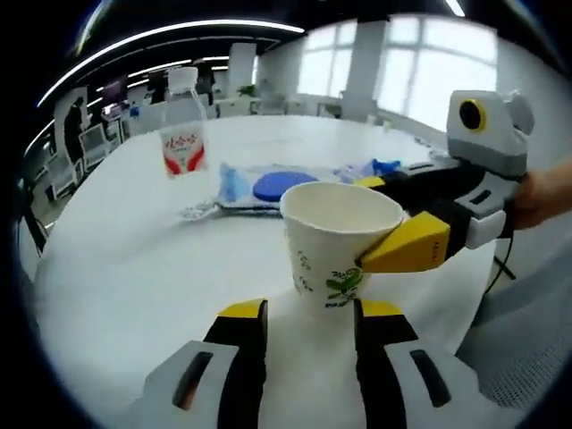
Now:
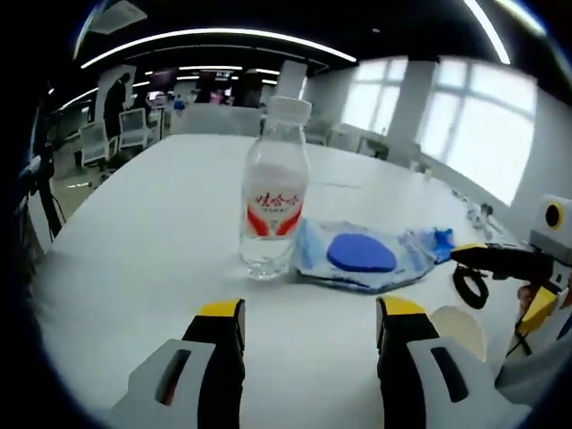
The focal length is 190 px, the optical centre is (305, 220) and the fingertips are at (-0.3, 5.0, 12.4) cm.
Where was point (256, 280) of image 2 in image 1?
[190, 220]
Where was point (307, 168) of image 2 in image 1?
[201, 114]
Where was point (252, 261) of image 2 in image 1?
[187, 208]
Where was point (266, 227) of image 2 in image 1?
[178, 165]
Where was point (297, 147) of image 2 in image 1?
[192, 100]
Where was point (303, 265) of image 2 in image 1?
[226, 200]
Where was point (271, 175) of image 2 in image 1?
[173, 125]
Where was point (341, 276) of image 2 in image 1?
[262, 205]
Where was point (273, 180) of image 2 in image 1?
[175, 128]
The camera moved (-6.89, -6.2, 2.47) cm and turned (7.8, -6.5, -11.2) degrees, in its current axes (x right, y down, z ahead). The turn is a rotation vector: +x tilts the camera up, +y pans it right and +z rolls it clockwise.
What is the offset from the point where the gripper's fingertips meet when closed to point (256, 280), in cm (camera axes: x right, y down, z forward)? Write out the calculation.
Match in image 1: (190, 220)
Lens distortion: too large to triangulate
Depth ≈ 19.6 cm
Right of the camera ≈ -5.3 cm
Down from the camera ≈ 6.5 cm
From the fingertips = (right, down, depth) − fingertips = (-5.3, 6.5, 19.6) − (-0.3, 5.0, 12.4) = (-5.0, 1.5, 7.2) cm
Would closing now pinch that exact spot? no
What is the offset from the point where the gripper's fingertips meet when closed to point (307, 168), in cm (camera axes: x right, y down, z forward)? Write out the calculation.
Match in image 1: (201, 114)
Lens distortion: too large to triangulate
Depth ≈ 15.2 cm
Right of the camera ≈ 0.1 cm
Down from the camera ≈ -4.3 cm
From the fingertips = (right, down, depth) − fingertips = (0.1, -4.3, 15.2) − (-0.3, 5.0, 12.4) = (0.4, -9.3, 2.8) cm
Would closing now pinch that exact spot? no
